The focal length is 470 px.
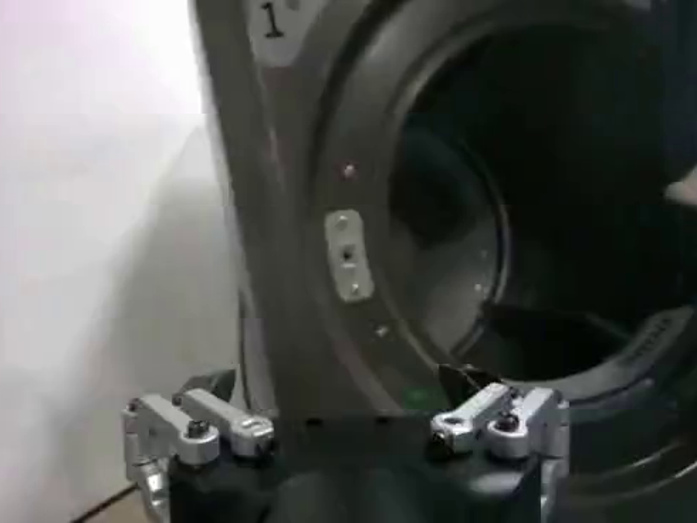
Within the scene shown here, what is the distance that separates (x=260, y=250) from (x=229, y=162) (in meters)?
0.087

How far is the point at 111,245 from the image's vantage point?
1.114m

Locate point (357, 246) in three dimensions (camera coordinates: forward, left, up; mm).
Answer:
(446, -7, 14)

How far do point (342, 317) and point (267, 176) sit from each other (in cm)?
14.6

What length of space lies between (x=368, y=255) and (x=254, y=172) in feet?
0.429

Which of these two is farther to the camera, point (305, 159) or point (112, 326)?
point (112, 326)

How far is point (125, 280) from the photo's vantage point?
3.696 ft

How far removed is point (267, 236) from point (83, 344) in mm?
891

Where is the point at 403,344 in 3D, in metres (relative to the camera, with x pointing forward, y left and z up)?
(0.465, -0.054, -0.082)

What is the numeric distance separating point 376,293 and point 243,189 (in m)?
0.159

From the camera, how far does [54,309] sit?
1.057m

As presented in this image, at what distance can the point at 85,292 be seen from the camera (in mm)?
1086

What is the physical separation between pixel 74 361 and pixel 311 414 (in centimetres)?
89.6

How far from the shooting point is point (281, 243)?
0.423 m

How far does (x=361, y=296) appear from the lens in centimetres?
44.6

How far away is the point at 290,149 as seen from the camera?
416mm

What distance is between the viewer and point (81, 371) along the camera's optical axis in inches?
42.37

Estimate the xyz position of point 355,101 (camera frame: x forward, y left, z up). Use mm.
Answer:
(440, -6, 149)

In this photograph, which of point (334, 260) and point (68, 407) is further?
point (68, 407)

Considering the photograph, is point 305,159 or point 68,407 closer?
point 305,159

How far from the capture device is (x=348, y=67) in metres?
0.426
